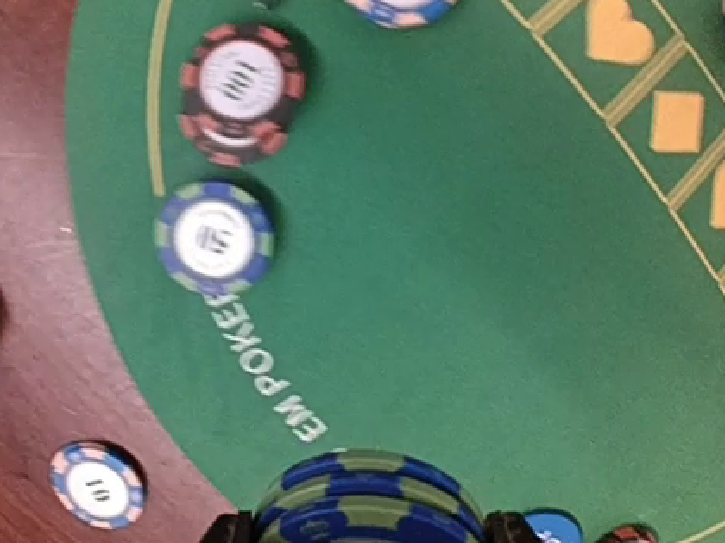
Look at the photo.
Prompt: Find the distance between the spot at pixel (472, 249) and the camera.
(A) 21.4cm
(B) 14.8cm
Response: A

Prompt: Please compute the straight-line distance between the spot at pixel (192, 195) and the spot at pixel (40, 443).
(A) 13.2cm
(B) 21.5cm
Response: A

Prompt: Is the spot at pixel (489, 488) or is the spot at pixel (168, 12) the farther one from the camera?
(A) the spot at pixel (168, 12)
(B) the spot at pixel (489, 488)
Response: B

